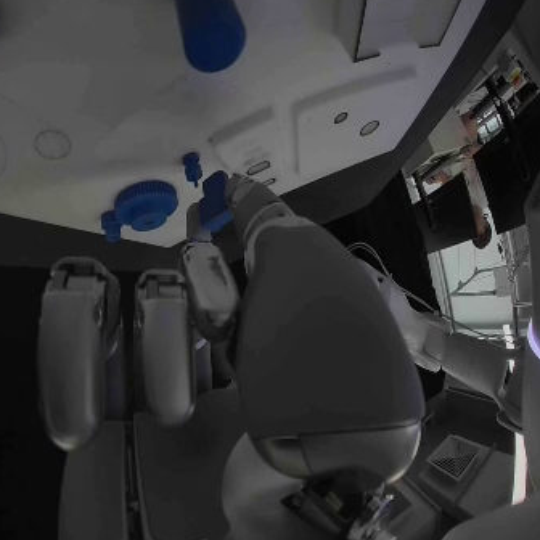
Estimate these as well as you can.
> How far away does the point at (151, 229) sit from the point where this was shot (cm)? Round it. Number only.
19
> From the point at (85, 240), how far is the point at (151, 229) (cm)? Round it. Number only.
10
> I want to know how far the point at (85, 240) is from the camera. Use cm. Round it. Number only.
19
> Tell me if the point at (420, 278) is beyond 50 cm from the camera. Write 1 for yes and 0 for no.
1
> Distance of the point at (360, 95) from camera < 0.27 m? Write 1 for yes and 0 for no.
1
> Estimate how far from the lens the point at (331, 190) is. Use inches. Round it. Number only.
15
